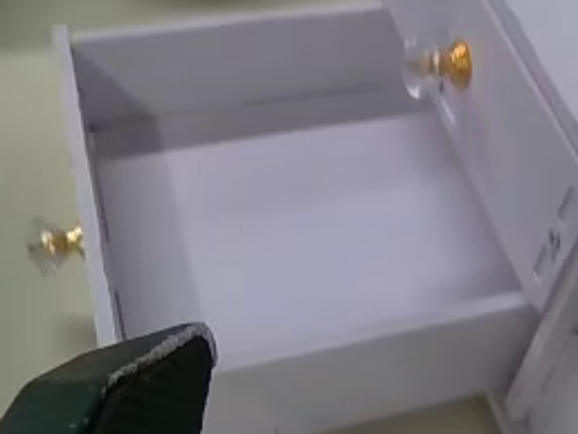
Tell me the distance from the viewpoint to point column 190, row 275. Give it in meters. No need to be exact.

0.31 meters.

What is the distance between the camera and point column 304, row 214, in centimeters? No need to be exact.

33 centimeters.

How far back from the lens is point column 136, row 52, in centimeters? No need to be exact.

32 centimeters.

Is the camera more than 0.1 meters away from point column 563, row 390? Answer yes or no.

Yes.

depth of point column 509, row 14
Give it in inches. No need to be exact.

9 inches.

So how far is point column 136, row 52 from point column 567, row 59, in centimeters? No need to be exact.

16 centimeters.

